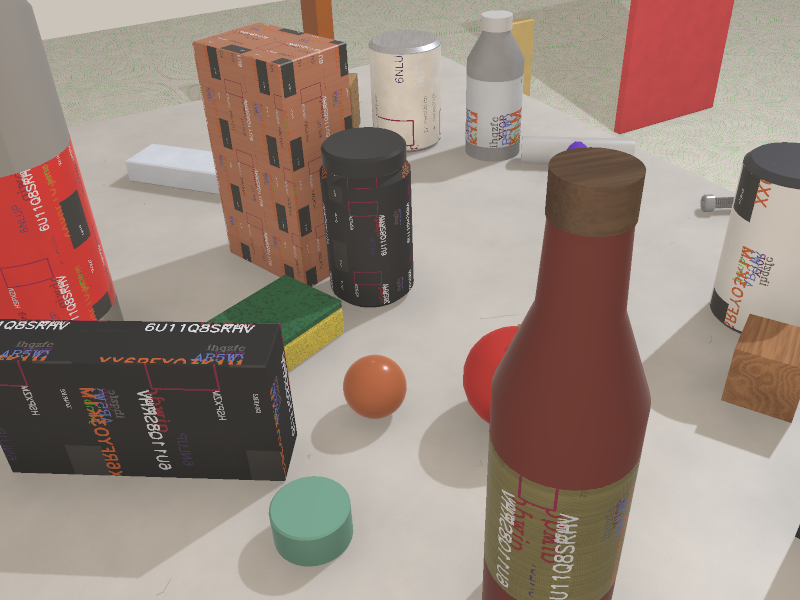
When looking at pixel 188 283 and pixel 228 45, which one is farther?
pixel 188 283

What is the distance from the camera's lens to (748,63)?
3.674 metres

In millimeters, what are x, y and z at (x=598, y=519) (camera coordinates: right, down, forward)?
(76, 84, 296)

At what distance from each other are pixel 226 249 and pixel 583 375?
1.507ft

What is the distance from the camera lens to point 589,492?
28.5 cm

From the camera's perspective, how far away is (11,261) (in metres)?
0.460

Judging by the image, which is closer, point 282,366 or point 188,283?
point 282,366

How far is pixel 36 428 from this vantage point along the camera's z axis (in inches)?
17.08

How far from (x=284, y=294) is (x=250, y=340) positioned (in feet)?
0.462

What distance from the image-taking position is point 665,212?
0.694m

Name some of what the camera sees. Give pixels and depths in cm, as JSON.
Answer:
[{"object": "jar", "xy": [367, 215], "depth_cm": 53.5}, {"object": "block", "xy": [174, 168], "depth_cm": 75.4}]

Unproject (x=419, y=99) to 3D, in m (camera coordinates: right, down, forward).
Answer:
(0.020, -0.205, 0.787)

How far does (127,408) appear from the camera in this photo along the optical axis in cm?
42.0

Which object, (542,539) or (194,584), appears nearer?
(542,539)

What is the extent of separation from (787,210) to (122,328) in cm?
40.5

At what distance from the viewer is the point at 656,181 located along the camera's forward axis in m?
0.745

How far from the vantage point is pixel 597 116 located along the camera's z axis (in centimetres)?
318.9

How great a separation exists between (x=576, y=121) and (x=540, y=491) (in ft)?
2.182
